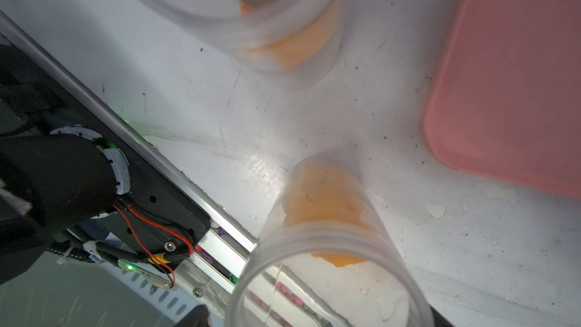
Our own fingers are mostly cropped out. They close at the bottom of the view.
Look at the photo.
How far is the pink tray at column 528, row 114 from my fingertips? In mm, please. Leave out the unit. 189
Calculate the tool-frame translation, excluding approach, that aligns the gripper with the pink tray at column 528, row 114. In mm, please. right by 150 and up by 61
